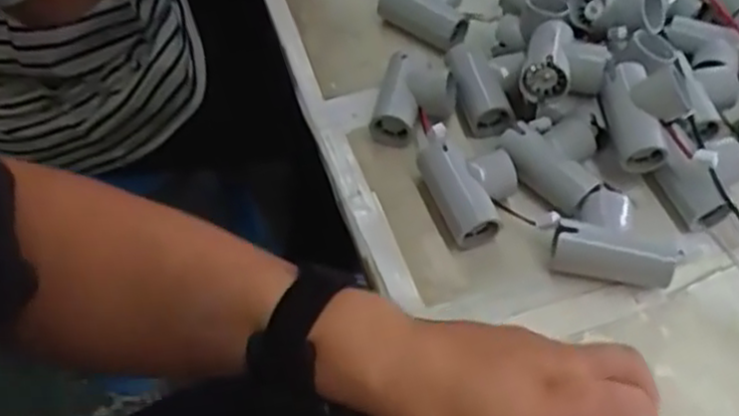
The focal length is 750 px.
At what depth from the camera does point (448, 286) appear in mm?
493

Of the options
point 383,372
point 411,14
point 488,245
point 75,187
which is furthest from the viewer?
point 411,14

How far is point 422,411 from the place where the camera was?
13.72 inches

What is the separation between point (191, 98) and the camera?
2.650ft

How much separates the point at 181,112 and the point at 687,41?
515 mm

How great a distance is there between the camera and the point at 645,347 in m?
0.465

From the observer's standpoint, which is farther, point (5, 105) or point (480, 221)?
point (5, 105)

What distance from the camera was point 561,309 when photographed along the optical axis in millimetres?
483

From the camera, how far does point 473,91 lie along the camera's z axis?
0.575 m

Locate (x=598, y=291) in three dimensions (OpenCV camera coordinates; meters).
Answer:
(0.149, 0.054, 0.488)

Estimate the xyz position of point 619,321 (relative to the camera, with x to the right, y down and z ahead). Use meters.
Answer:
(0.159, 0.073, 0.475)

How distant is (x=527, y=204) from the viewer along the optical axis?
1.749ft

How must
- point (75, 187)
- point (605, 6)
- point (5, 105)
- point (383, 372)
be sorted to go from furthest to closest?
point (5, 105) > point (605, 6) > point (75, 187) > point (383, 372)

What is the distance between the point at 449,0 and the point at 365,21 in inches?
3.29

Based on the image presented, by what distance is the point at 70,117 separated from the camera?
2.670 feet

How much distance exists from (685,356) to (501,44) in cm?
28.1

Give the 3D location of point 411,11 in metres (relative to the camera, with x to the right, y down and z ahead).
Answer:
(0.036, -0.167, 0.633)

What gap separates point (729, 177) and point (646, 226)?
8.6cm

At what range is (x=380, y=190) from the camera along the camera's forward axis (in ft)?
1.848

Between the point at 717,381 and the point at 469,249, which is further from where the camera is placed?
the point at 469,249

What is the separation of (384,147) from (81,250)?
24.8cm

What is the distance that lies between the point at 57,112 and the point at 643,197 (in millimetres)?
605
